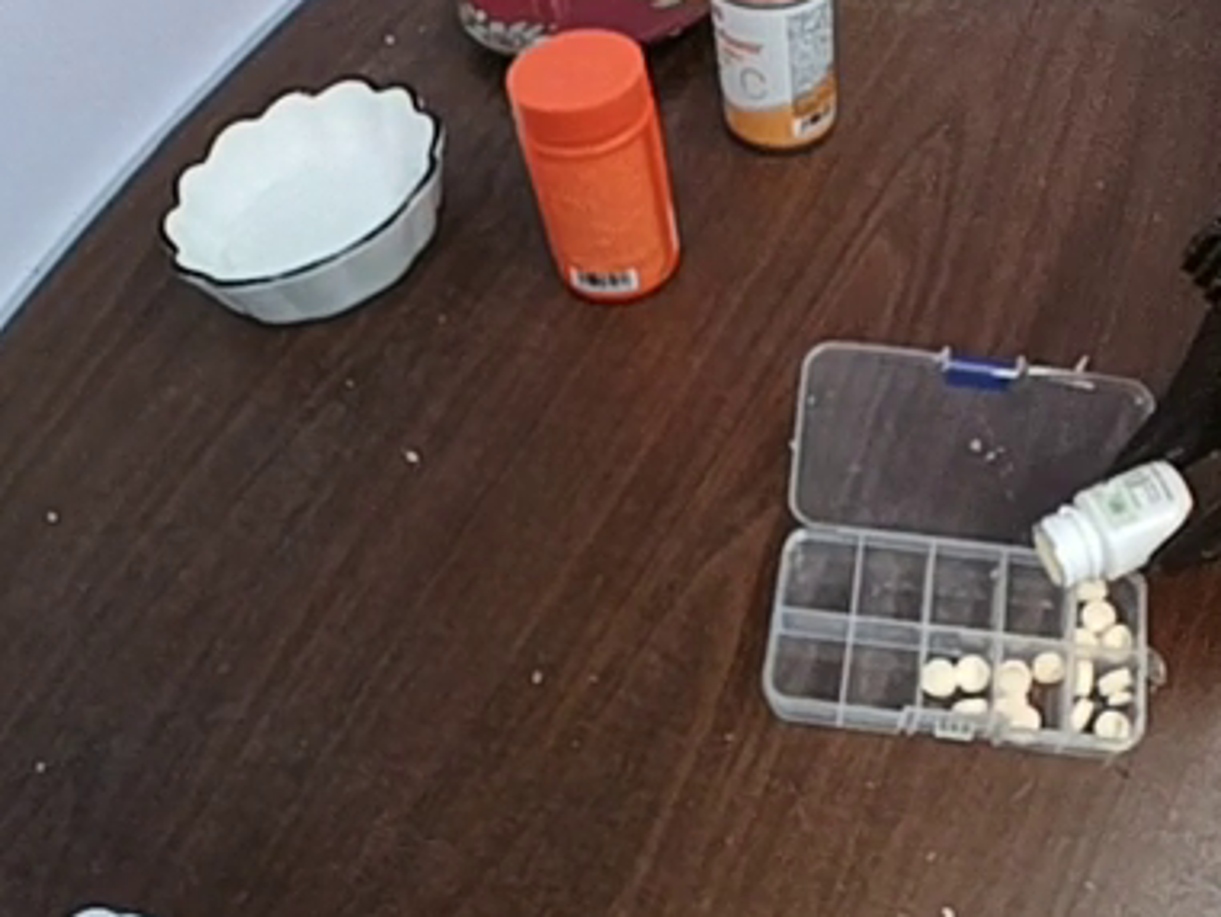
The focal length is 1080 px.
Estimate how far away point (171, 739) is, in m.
0.398
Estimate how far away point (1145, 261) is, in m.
0.407
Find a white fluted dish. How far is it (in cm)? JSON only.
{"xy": [306, 213], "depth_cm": 50.0}
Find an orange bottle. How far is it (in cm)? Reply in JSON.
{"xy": [584, 110], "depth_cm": 35.5}
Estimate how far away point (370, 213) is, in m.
0.489
